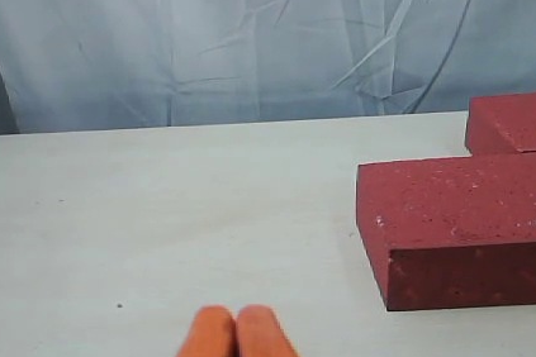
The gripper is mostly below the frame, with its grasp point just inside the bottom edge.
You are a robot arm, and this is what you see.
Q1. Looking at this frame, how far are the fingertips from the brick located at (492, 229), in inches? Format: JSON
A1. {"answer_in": 12.5}

